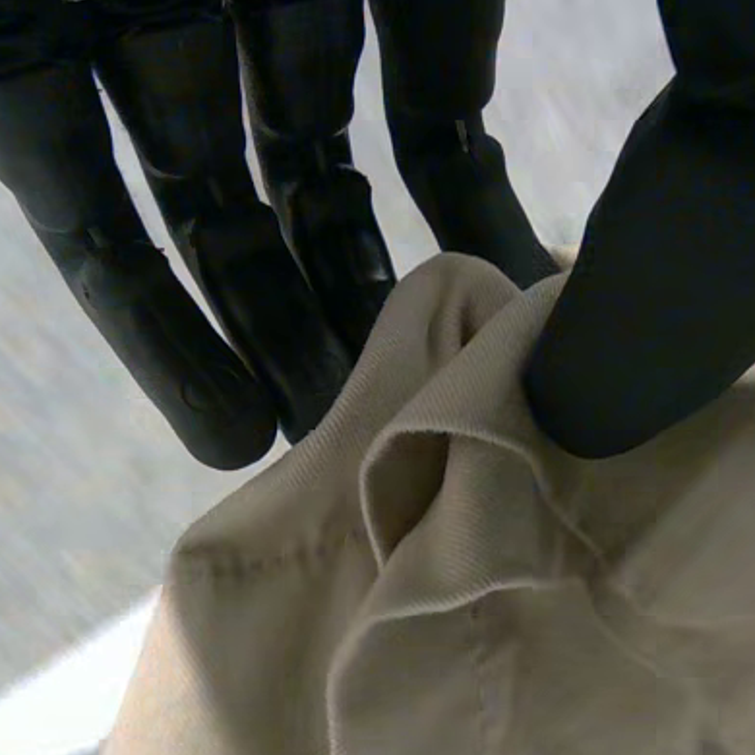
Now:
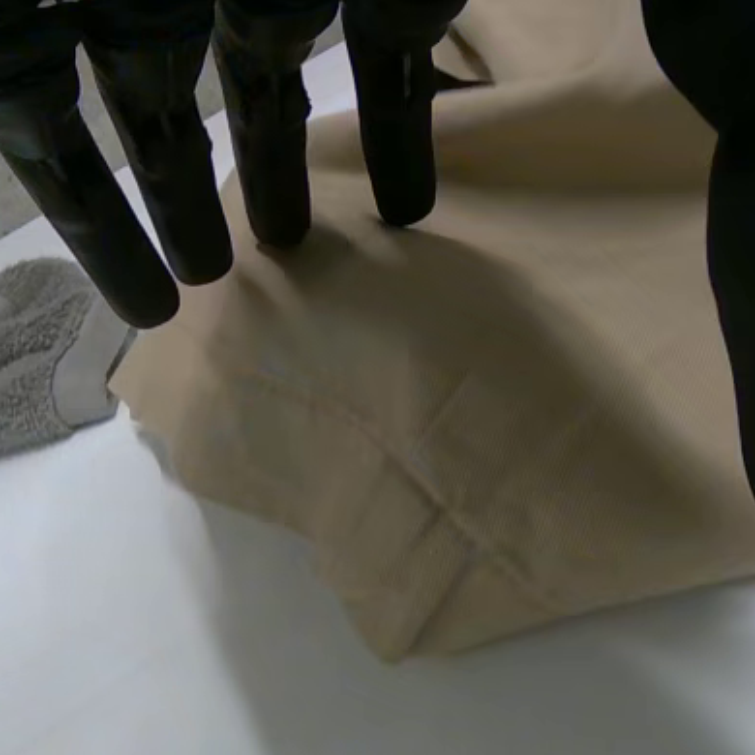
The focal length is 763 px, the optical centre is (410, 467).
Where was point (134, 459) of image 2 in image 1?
out of view
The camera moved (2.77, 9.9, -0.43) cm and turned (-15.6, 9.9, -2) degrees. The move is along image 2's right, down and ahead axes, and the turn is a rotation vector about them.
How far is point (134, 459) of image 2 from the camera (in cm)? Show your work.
Match in image 1: out of view, so can't triangulate
Estimated depth ≈ 26.4 cm
